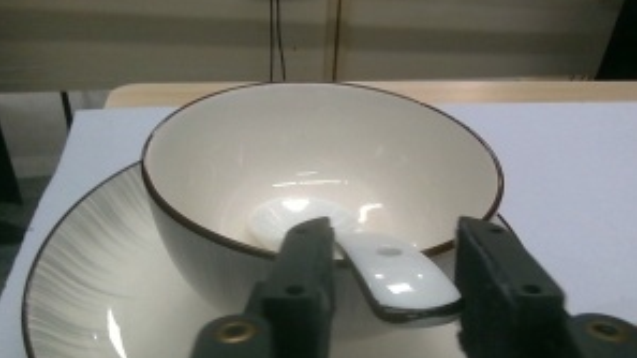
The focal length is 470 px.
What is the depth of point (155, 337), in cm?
16.8
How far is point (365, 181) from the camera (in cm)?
19.8
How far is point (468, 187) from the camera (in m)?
0.17
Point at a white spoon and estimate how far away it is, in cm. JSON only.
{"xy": [410, 292], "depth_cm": 7.5}
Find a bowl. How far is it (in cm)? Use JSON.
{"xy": [344, 144], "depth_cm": 19.8}
